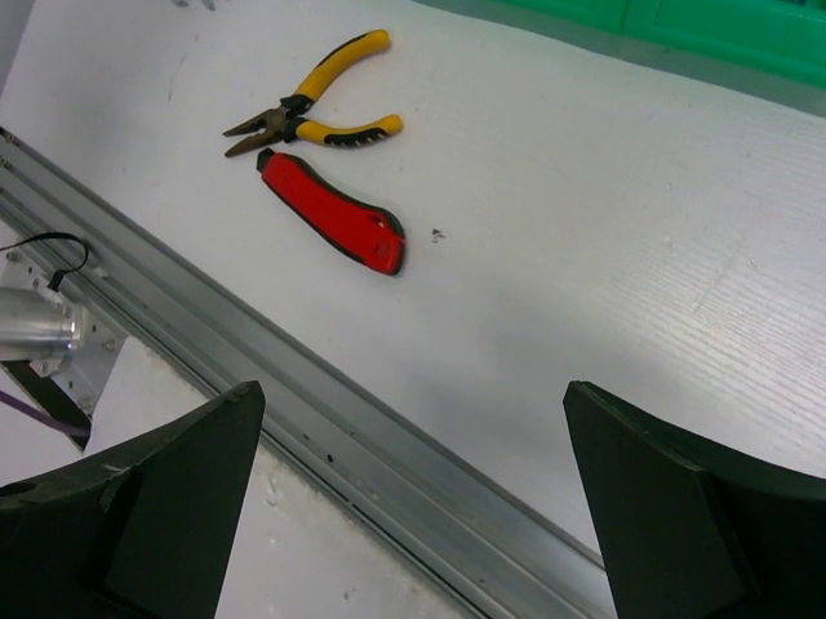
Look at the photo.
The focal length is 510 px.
Query: Is the yellow-handled pliers near <282, 123> within 20 cm of the gripper fingertips along a straight line?
Result: No.
Query: Does a move to the right take the gripper away from the red-and-black utility knife near <363, 231>?
Result: Yes.
Query: Does a forward move of 8 cm take the gripper's fingertips past the red-and-black utility knife near <363, 231>?
Result: No.
Query: With the red-and-black utility knife near <363, 231> as the fixed target, is the yellow-handled pliers near <282, 123> moved down or up in the image?
Result: Down.
